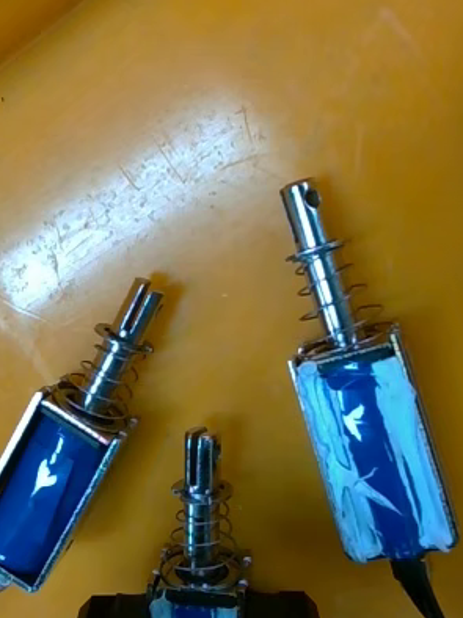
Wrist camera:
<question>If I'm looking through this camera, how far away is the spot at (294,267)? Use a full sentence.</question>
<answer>The distance between the lens and the spot at (294,267) is 93 millimeters.</answer>
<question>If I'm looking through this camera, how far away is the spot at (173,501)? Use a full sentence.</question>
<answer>The distance between the lens and the spot at (173,501) is 104 millimeters.</answer>
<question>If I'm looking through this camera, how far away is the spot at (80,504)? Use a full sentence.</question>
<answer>The distance between the lens and the spot at (80,504) is 94 millimeters.</answer>
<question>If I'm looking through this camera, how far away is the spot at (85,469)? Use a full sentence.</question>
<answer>The distance between the lens and the spot at (85,469) is 93 millimeters.</answer>
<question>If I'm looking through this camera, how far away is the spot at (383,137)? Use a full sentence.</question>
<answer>The distance between the lens and the spot at (383,137) is 88 millimeters.</answer>
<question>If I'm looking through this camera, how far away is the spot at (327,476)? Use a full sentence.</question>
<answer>The distance between the lens and the spot at (327,476) is 86 millimeters.</answer>
